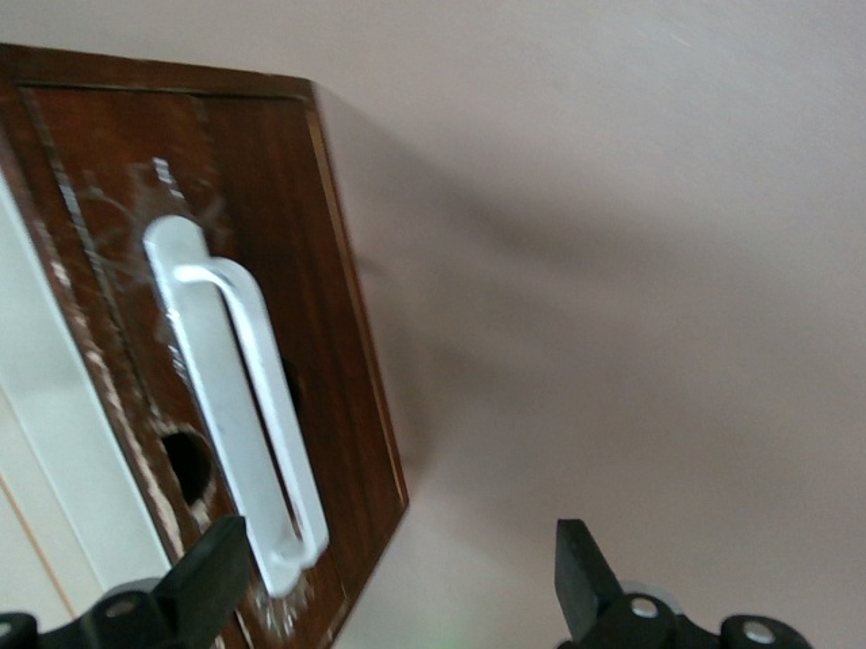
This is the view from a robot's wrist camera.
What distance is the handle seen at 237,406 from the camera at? 24.4 cm
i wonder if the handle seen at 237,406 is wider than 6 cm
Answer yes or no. no
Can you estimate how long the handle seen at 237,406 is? 18.6 cm
